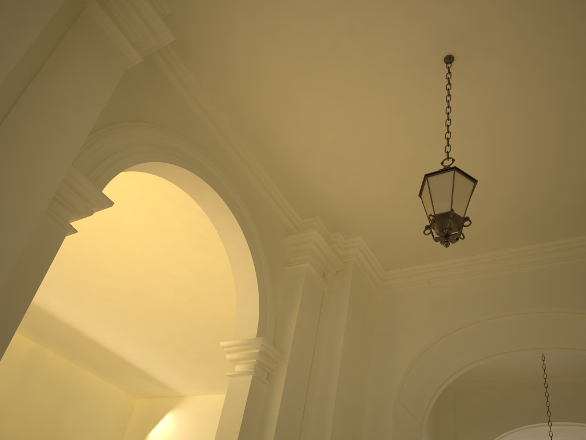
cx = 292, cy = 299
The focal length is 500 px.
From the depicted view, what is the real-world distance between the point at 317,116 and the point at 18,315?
414cm

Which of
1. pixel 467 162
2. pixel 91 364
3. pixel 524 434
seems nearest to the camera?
pixel 467 162

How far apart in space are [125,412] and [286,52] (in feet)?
46.8

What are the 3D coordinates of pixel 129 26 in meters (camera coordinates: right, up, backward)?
(-1.61, 2.69, -4.93)

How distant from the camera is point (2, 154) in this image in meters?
3.62

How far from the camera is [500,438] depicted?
10.9m

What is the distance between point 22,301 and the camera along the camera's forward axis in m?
3.85

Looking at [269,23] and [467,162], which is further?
[467,162]

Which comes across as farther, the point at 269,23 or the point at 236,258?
the point at 236,258

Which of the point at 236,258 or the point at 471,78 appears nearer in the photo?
the point at 471,78

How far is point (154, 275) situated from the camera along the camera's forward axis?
33.6ft

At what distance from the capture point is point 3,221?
11.7 feet

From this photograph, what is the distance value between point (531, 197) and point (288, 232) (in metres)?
3.44

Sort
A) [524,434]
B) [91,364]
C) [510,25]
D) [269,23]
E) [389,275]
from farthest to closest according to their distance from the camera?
[91,364] > [524,434] > [389,275] > [269,23] > [510,25]

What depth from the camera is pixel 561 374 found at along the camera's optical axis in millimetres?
10648

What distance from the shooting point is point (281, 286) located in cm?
734

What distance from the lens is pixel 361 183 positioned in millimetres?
7019

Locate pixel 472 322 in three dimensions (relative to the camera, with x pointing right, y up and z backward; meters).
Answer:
(2.73, -0.35, -7.61)

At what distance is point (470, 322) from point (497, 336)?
67 cm

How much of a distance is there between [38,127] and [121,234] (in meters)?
5.46

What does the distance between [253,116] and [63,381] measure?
11921 mm

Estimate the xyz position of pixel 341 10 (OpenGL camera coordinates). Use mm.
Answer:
(490, 2934, -5076)

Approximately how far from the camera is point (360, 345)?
7804mm
